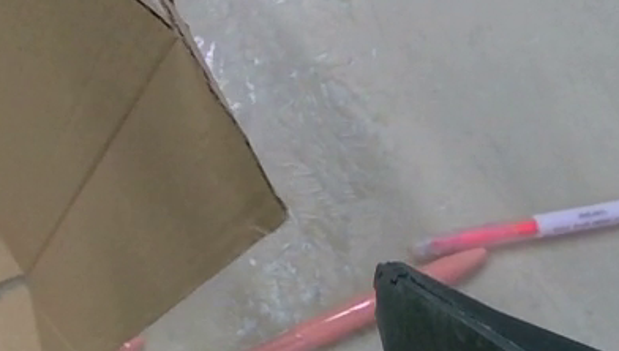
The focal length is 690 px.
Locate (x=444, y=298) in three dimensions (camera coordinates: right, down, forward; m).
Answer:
(0.022, 0.021, 0.125)

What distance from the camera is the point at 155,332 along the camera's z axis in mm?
292

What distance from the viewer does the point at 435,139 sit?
0.334 m

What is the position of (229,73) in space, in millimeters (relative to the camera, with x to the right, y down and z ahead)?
(-40, -50, 335)

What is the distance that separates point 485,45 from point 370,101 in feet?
0.215

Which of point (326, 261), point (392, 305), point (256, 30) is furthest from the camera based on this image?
point (256, 30)

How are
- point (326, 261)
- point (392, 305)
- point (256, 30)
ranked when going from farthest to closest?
1. point (256, 30)
2. point (326, 261)
3. point (392, 305)

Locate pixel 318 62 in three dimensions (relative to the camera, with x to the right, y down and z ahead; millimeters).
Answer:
(3, -56, 342)

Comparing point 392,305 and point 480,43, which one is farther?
point 480,43

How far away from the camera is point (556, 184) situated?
332 mm

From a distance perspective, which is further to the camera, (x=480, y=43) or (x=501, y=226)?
(x=480, y=43)

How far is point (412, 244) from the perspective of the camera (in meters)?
0.316

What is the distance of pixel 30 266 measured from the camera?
27.3 centimetres

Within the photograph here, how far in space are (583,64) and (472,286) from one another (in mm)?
126

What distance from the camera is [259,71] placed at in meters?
0.337

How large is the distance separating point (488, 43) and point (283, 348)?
17.9 cm

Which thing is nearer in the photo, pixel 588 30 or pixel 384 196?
pixel 384 196

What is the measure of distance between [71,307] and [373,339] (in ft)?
0.413

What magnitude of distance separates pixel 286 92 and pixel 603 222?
14.9 centimetres

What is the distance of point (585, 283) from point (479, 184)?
0.059 metres

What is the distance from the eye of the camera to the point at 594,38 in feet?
1.181

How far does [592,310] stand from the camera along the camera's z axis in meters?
0.314

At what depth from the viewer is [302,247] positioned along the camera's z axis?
310 millimetres
